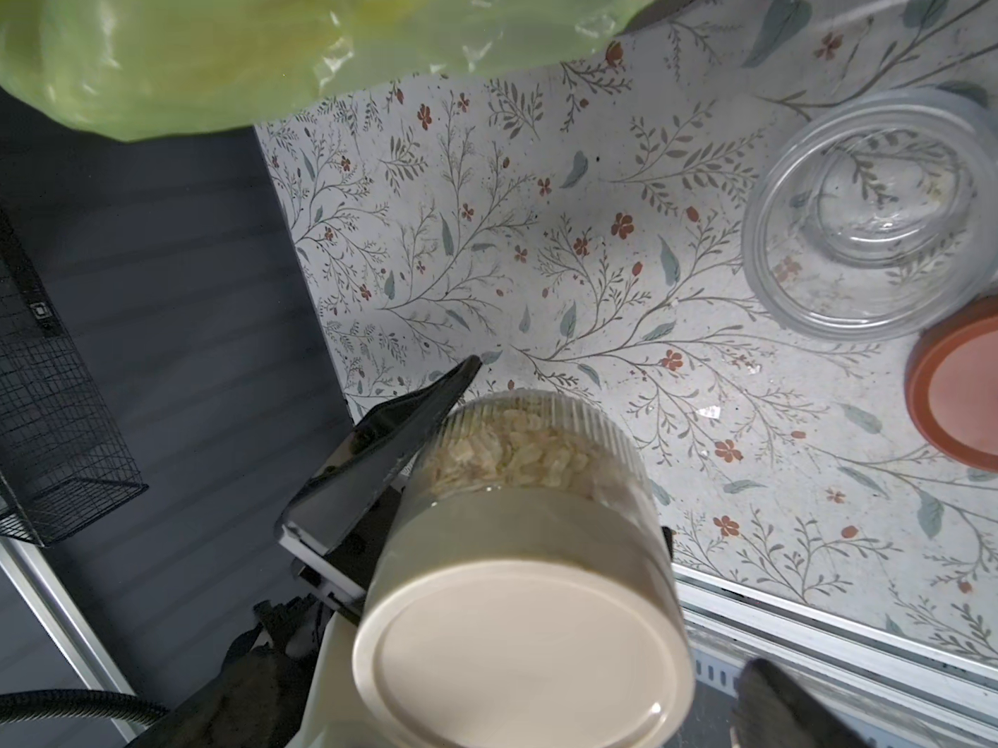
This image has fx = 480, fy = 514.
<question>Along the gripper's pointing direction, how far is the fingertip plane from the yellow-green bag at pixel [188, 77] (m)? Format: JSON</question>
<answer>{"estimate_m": 0.051}</answer>
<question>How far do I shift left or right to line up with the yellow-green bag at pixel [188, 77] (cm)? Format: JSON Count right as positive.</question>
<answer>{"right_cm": -6.6}</answer>
